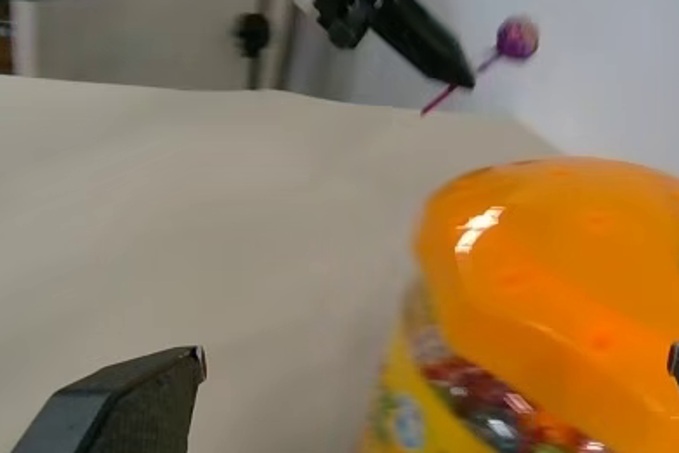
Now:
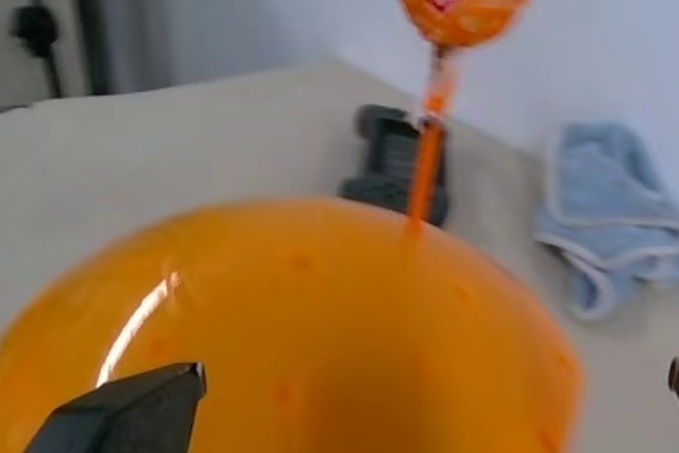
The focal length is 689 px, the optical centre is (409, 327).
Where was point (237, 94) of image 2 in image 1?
[427, 125]
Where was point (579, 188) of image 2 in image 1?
out of view
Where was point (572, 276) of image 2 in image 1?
out of view
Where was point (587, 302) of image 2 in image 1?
out of view
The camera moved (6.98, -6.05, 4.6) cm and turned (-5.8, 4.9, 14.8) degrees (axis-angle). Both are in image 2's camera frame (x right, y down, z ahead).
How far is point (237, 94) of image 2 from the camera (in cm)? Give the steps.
Same point in image 1: (427, 125)
Lens distortion: small
With the camera's turn undone = (427, 125) rotated by (5.8, -4.9, -14.8) degrees = (305, 56)
Disparity in x = 305 − 237 = 68 px
Pixels from centre = 305 − 409 = -104 px
Depth = (focal length × move right − pixels from centre × move ahead) / disparity = (689 × 6.98 − (-104) × 4.6) / 68 = (4809.22 − (-478.4)) / 68 = 5287.62 / 68 = 77.8 cm
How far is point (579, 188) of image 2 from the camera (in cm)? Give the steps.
Same point in image 1: out of view, so can't triangulate
Estimated depth ≈ 61.9 cm
